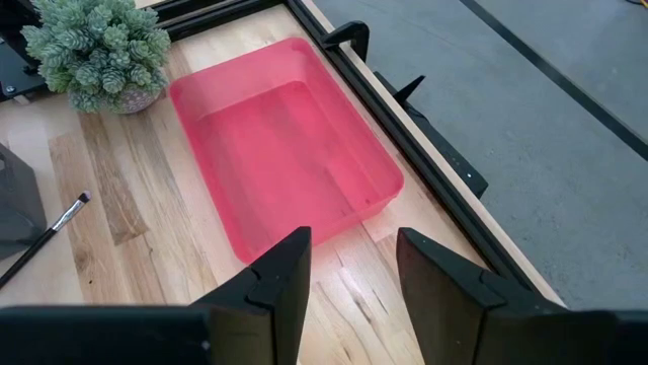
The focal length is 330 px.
In photo terms, if a rope tied to the fuzzy green potted plant is pulled rightwards, does the fuzzy green potted plant move toward the centre or away from the centre?

Toward the centre

Which border of the image, right or left, is farther from the fuzzy green potted plant?

Right

